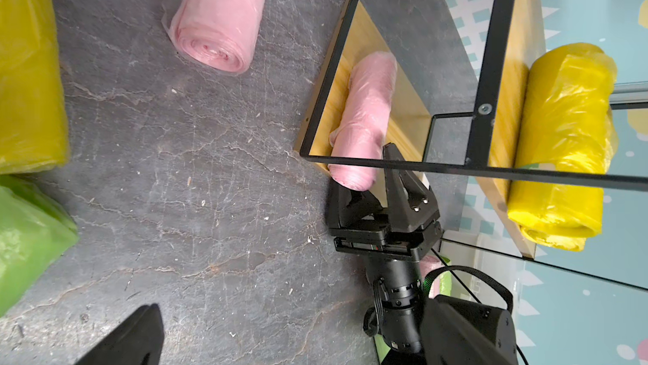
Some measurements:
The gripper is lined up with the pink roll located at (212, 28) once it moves 5.1 centimetres to the left and 7.7 centimetres up.
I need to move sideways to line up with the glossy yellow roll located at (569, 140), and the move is 19.8 centimetres to the right.
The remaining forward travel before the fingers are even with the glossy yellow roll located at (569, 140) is 12.2 centimetres.
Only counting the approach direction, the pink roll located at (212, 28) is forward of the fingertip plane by 14.5 centimetres.
